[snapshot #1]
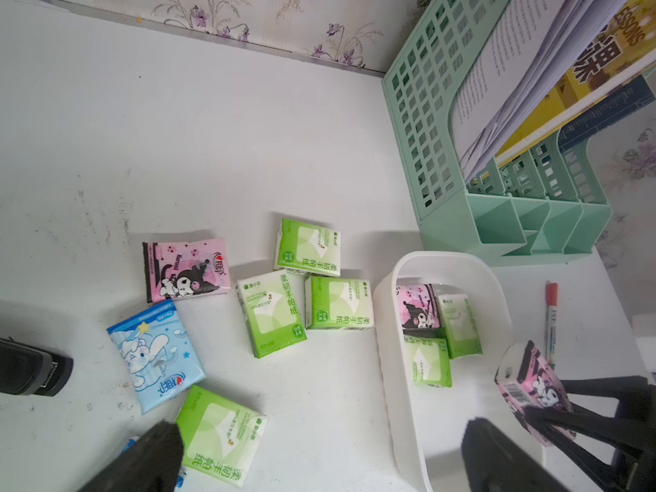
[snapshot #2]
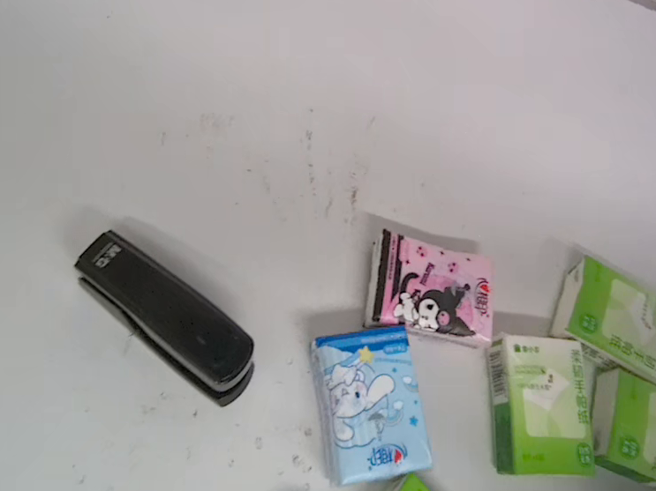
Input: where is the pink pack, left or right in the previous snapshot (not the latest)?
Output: Left
